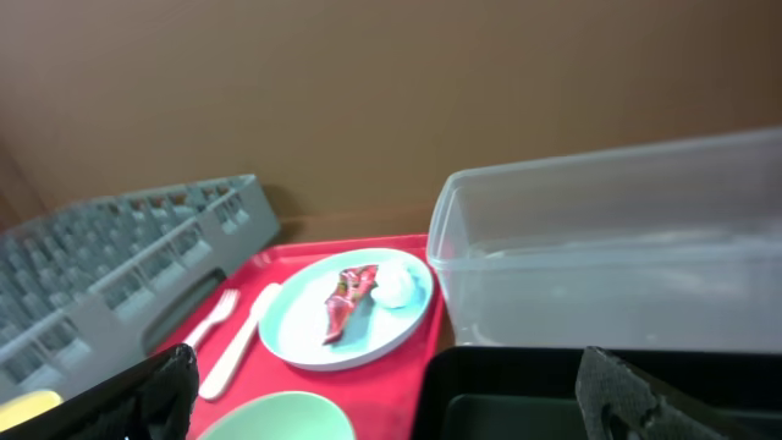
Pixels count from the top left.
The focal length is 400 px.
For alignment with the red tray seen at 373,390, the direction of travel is left.
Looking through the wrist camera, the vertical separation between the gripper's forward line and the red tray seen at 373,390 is 19.0 centimeters down.
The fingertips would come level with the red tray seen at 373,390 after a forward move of 16.3 centimeters.
